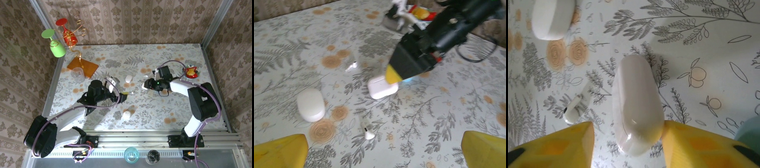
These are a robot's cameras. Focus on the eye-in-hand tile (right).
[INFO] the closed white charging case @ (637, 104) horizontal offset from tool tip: 5 mm to the right
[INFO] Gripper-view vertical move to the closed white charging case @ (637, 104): up
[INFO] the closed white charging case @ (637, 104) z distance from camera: 86 mm
